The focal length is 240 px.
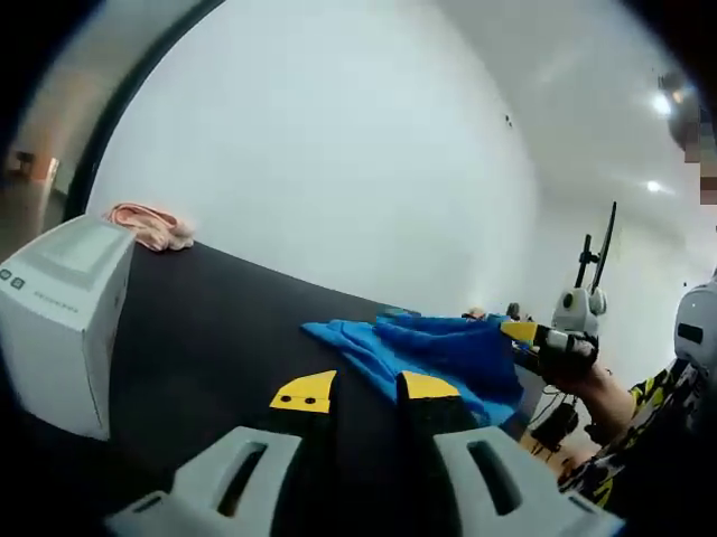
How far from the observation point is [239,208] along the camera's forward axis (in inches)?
21.79

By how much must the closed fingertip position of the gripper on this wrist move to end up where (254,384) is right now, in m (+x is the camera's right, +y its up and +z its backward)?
(-0.084, -0.042, -0.035)

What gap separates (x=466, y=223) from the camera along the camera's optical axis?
116.4 centimetres

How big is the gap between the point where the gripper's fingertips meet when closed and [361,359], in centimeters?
17.0

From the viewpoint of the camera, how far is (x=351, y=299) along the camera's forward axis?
2.462ft

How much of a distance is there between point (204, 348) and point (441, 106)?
1.167 m

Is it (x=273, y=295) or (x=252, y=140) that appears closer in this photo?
(x=273, y=295)

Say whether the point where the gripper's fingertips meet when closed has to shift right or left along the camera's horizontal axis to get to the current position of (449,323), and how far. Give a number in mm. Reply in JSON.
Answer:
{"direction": "right", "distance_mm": 120}

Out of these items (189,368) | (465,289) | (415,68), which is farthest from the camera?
(465,289)

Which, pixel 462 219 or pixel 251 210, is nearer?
pixel 251 210

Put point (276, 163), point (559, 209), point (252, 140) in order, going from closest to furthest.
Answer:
point (252, 140)
point (276, 163)
point (559, 209)

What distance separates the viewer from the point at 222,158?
48.2cm

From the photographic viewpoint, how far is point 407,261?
970 millimetres

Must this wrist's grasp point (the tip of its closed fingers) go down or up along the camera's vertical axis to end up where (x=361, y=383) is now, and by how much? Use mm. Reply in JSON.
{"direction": "down", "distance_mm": 76}

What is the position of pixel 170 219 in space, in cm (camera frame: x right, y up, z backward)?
(-32.7, 8.4, -29.8)

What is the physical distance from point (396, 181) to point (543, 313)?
2.287 m

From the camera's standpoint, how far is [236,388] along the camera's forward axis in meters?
0.142

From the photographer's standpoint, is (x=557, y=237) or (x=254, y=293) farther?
(x=557, y=237)

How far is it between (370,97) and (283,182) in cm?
42.7

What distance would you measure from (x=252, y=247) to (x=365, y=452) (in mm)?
597

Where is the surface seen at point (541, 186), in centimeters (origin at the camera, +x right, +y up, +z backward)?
(201.7, 93.6, -199.6)

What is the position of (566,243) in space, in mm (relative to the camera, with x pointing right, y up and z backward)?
(2261, 285, -1905)

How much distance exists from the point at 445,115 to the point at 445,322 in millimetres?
1001

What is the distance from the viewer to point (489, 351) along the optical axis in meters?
0.251

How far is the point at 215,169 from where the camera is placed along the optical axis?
481 mm

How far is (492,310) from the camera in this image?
1764 mm

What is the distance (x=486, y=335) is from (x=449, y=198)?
0.910 metres
